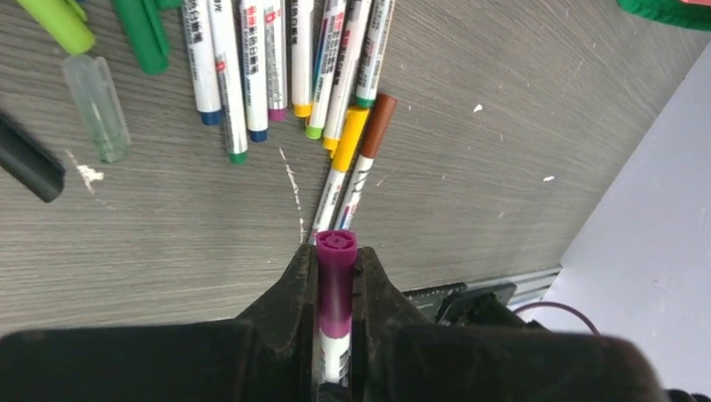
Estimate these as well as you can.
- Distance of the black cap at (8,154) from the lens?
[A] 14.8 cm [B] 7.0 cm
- A
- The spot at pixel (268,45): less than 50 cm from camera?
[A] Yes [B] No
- A
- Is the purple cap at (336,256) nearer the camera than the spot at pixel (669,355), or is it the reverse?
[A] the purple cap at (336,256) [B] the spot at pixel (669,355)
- A
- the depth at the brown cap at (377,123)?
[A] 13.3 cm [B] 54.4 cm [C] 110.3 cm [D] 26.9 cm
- D
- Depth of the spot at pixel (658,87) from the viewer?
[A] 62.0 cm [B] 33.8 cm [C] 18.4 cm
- A
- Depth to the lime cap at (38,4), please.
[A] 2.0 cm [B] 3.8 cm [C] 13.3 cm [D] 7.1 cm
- C
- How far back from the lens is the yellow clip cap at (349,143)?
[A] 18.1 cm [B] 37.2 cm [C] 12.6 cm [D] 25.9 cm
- D
